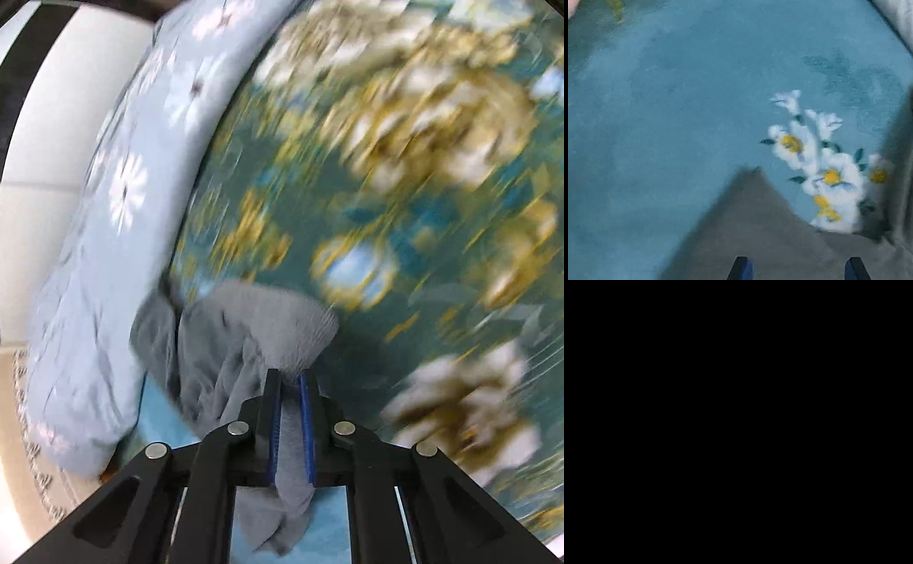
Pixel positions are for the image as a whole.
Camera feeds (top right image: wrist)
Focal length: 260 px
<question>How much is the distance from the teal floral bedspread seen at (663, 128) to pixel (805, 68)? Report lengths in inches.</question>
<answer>Around 6.3 in.</answer>
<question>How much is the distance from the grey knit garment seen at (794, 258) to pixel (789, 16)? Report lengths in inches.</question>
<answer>Around 10.8 in.</answer>
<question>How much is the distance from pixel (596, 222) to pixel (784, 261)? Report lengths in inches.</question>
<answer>Around 8.0 in.</answer>
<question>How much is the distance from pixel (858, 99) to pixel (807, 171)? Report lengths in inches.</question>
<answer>Around 4.4 in.</answer>
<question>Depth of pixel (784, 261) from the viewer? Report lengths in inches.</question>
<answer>9.6 in, roughly.</answer>
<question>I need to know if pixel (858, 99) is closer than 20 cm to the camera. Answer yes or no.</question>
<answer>no</answer>
